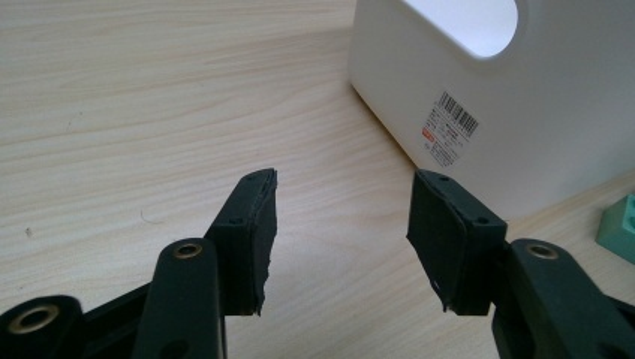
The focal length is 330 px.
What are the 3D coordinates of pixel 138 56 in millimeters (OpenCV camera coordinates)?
(-139, -97, 253)

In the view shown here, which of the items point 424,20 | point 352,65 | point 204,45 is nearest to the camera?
point 424,20

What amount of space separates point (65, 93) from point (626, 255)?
364mm

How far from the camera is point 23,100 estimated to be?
8.29 inches

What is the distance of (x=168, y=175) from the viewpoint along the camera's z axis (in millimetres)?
186

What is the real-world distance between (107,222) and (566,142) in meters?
0.218

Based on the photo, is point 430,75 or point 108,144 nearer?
point 430,75

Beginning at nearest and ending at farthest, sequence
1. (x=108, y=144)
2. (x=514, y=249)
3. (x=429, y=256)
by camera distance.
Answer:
(x=514, y=249), (x=429, y=256), (x=108, y=144)

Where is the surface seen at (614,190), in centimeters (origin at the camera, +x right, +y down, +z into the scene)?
(20.5, 0.8, 22.0)

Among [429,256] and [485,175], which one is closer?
[429,256]

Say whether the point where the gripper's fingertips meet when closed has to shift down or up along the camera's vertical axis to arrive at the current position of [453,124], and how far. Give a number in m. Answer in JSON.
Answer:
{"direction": "up", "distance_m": 0.033}

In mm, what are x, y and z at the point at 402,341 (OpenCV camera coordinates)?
(39, 73, 145)

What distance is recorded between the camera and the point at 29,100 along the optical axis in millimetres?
211

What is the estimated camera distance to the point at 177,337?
49 millimetres

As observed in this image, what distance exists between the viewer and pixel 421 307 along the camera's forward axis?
15.6cm

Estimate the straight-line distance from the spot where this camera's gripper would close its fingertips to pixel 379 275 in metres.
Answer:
0.069

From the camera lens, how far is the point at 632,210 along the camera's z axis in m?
0.184

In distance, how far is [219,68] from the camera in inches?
10.02

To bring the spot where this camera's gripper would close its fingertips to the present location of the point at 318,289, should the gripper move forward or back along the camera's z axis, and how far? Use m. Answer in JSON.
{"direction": "forward", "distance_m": 0.043}

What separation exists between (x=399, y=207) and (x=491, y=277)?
0.381 feet

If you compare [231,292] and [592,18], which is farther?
[592,18]

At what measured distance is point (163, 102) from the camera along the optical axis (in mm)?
224

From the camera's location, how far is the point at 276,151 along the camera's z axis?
0.678ft

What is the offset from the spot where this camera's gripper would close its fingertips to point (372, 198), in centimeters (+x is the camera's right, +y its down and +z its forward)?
(2.3, 0.5, 8.0)

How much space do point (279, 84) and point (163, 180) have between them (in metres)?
0.114

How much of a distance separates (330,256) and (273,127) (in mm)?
98

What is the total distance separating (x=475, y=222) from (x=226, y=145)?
16.4 centimetres
